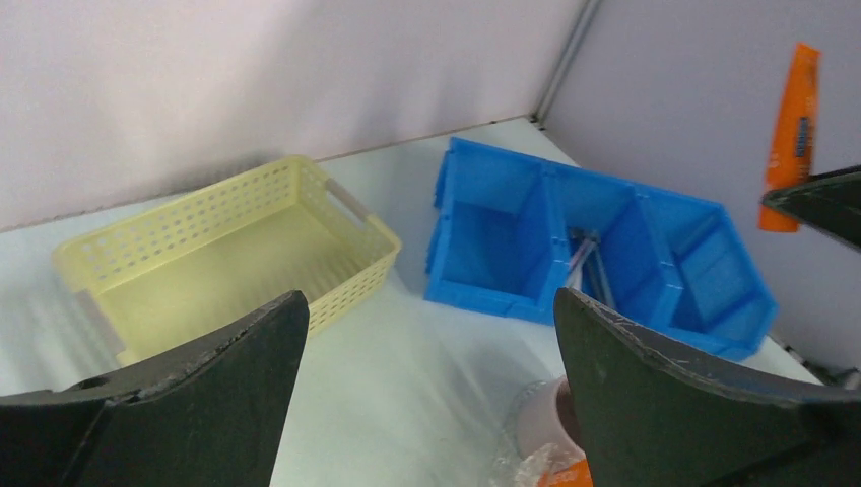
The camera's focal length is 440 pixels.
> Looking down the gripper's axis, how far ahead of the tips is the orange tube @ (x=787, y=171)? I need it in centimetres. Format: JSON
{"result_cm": 19.0}
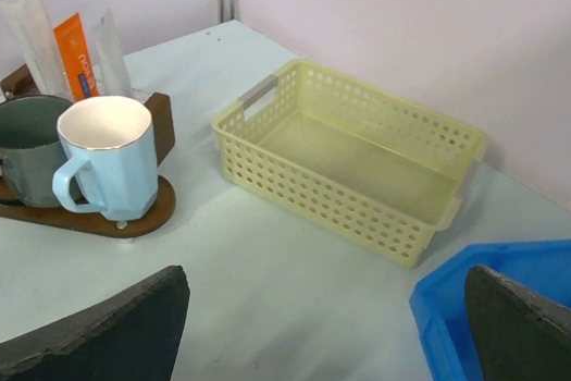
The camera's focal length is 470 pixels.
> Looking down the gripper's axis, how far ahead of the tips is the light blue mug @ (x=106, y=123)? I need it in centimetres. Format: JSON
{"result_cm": 28.7}
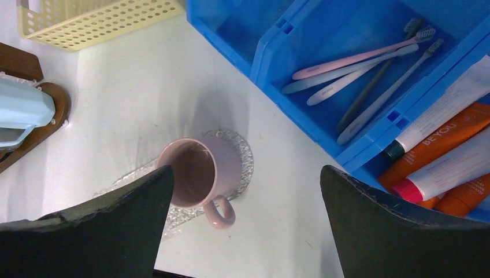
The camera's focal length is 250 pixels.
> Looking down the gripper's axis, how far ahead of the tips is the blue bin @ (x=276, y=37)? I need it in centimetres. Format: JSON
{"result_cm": 17.9}
